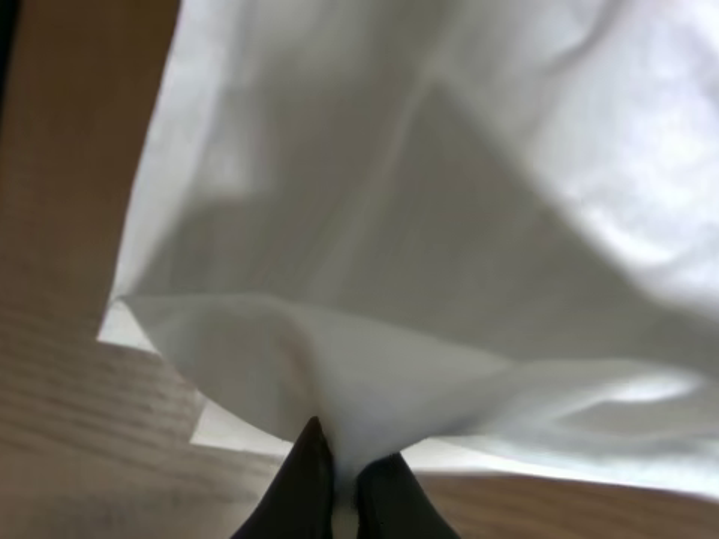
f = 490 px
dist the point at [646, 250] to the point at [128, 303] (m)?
0.181 m or so.
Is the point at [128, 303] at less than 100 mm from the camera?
No.
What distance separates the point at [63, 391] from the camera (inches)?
Its depth is about 7.2 in.
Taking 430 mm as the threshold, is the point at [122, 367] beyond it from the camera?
No.
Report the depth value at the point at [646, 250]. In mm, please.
About 160 mm from the camera.
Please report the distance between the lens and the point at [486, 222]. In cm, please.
15.6 cm.
